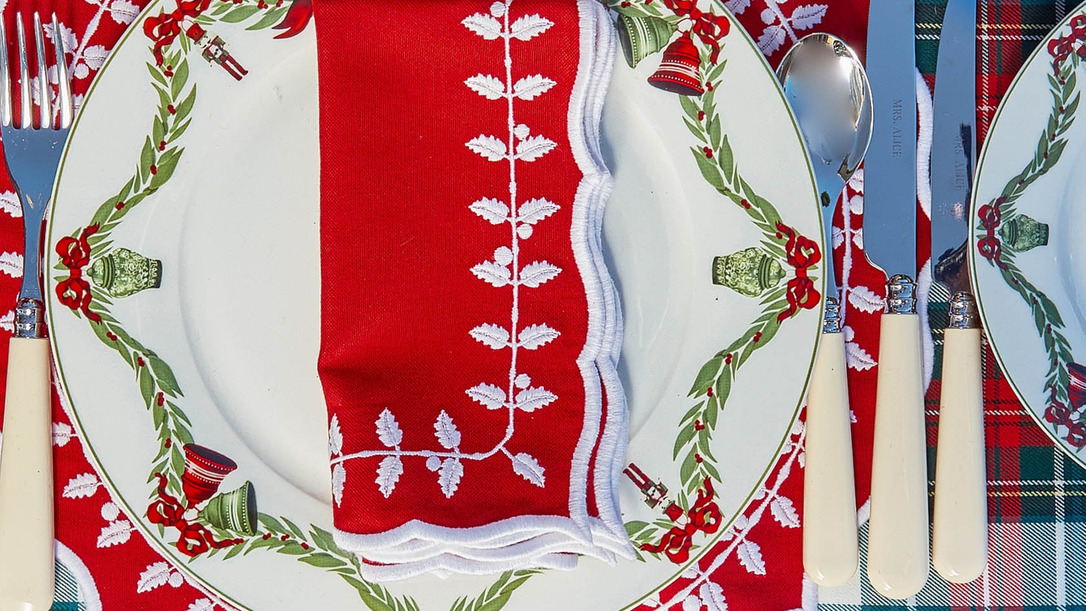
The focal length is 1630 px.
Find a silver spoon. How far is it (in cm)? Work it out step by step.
Location: (827, 406)
Edge pixels: (824, 32), (831, 584)
Size in pixels = sqrt((831 - 824)**2 + (584 - 32)**2) = 552 px
Physical size ~ 19.4 cm
Distance from the camera = focal length * physical size / size in pixels = 1630 * 19.4 / 552 = 57.3 cm
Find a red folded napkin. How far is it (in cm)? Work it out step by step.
Location: (468, 285)
Edge pixels: (452, 2), (483, 568)
Size in pixels = sqrt((483 - 452)**2 + (568 - 2)**2) = 567 px
Physical size ~ 19.4 cm
Distance from the camera = focal length * physical size / size in pixels = 1630 * 19.4 / 567 = 55.8 cm
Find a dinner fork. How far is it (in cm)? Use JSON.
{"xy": [28, 343], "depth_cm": 57.0}
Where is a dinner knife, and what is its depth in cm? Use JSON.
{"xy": [898, 265], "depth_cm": 57.6}
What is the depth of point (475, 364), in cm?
55.9
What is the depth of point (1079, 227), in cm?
58.1
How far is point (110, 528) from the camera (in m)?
0.583
